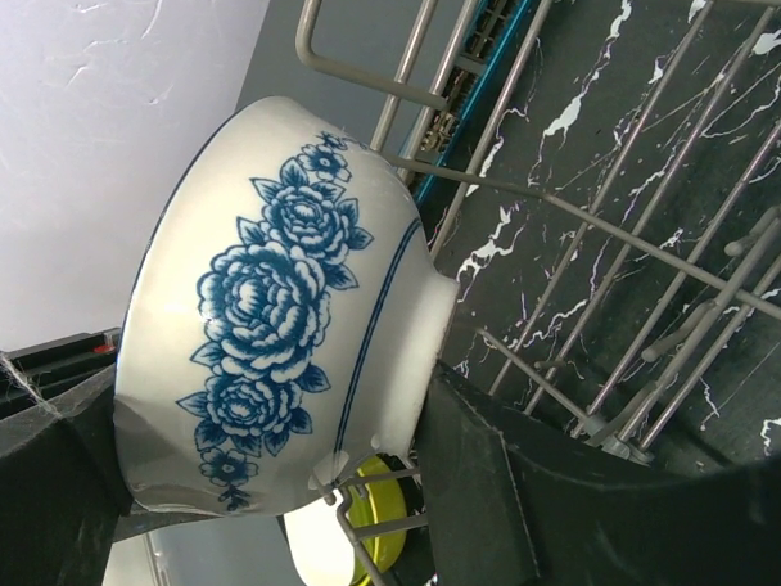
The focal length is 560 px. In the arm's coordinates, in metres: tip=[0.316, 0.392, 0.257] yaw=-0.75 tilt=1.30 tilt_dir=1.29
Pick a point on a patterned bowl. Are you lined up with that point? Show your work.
Patterned bowl: pixel (294, 300)
Going straight down, the gripper lands at: (694, 373)
Error right in the picture ≈ 0.039 m (as if seen from straight overhead; perspective puts the point's pixel left of the landing spot)
Error up in the picture ≈ 0.011 m
Picture right, in the arm's axes = (cos(yaw), sin(yaw)) = (cos(-0.75), sin(-0.75)) = (0.732, -0.682)
Picture up, in the arm's axes = (-sin(yaw), cos(yaw)) = (0.682, 0.732)
Move = error right × picture right + error up × picture up = 0.039 × (0.732, -0.682) + 0.011 × (0.682, 0.732) = (0.036, -0.019) m
Target = tip + move = (0.316, 0.392) + (0.036, -0.019) = (0.352, 0.373) m
Length of the move = √(0.036² + (-0.019)²) = 0.041 m
Lined up (within 0.02 m)? 0.041 ≥ 0.02, so no
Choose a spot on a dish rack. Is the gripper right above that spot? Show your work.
Dish rack: pixel (434, 98)
Going straight down, the gripper lands at: (694, 373)
Error right in the picture ≈ -0.028 m
Error up in the picture ≈ 0.116 m
Picture right, in the arm's axes = (cos(yaw), sin(yaw)) = (cos(-0.75), sin(-0.75)) = (0.732, -0.682)
Picture up, in the arm's axes = (-sin(yaw), cos(yaw)) = (0.682, 0.732)
Move = error right × picture right + error up × picture up = -0.028 × (0.732, -0.682) + 0.116 × (0.682, 0.732) = (0.059, 0.104) m
Target = tip + move = (0.316, 0.392) + (0.059, 0.104) = (0.375, 0.496) m
Length of the move = √(0.059² + 0.104²) = 0.120 m
Lined up (within 0.02 m)? 0.120 ≥ 0.02, so no
